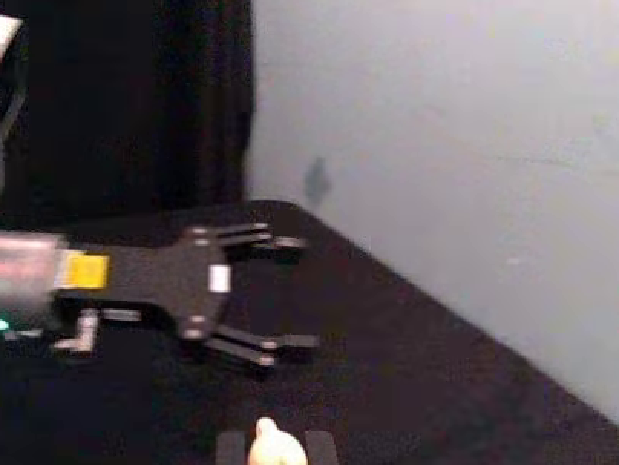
Question: How far is point column 438, row 14 from me, looking through this camera?
Options: 571mm | 1203mm | 271mm
Answer: 571mm

Question: For this image, determine the depth of point column 127, row 52.
Options: 863mm | 3142mm | 452mm | 1646mm
Answer: 863mm

Question: Give the 3D distance separating point column 222, row 36 and point column 438, row 14.
Options: 710mm | 233mm | 407mm
Answer: 407mm

Question: Estimate how far from the lens point column 265, row 132 is.
Options: 8711mm | 1949mm | 4121mm | 922mm
Answer: 922mm

Question: Distance from camera to point column 419, row 309: does it exceed 1300mm?
Options: No | Yes
Answer: No

Question: Estimate how far from the lens point column 305, row 154 is.
Options: 1286mm | 823mm
Answer: 823mm

